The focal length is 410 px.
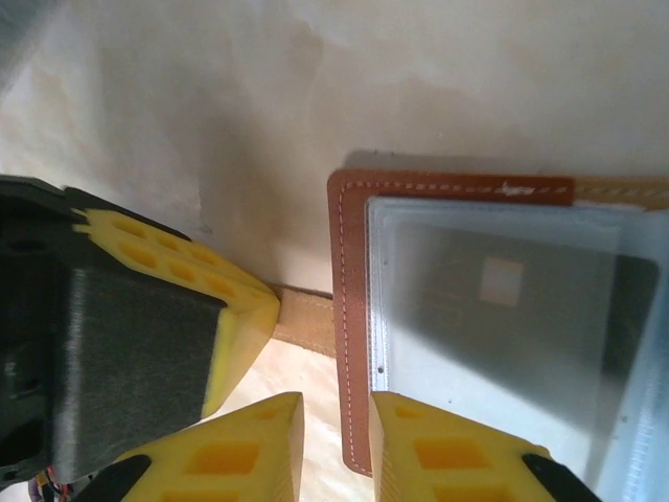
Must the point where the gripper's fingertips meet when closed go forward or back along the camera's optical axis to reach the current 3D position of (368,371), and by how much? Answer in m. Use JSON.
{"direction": "forward", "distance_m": 0.030}

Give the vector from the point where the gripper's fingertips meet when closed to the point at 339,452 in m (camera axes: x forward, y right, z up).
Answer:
(0.059, 0.001, -0.038)

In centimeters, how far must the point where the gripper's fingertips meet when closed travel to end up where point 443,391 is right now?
3.1

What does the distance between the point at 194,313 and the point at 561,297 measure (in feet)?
0.27

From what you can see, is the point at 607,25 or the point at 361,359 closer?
the point at 607,25

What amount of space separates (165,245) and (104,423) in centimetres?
5.2

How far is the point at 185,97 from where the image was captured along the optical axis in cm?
13.3

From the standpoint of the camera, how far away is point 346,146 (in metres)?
0.11

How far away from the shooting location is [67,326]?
0.275 ft

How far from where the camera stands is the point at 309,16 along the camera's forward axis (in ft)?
0.34

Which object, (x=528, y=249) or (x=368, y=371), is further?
(x=368, y=371)

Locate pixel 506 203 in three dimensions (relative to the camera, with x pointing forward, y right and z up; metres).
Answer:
(0.089, 0.037, 0.011)

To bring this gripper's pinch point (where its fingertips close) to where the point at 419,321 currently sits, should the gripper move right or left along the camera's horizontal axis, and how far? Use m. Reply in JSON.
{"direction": "right", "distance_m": 0.021}

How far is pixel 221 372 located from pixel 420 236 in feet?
0.21

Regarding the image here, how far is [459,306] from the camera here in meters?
0.10

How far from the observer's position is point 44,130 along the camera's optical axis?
180mm

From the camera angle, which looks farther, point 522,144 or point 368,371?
point 368,371

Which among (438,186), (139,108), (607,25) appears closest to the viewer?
(607,25)

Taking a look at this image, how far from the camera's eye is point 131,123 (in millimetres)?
150

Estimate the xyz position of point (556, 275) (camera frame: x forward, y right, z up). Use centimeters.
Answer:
(8.6, 4.7, -0.4)

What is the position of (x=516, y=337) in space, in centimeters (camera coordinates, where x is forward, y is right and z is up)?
(9.5, 4.2, -1.9)

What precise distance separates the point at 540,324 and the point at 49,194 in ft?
0.41

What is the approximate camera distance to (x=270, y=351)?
0.501ft

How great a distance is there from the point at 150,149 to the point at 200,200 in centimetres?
2.8

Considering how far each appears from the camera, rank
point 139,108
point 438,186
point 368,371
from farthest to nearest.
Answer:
point 139,108 → point 368,371 → point 438,186

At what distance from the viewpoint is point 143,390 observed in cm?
9.8

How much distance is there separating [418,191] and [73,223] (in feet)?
0.28
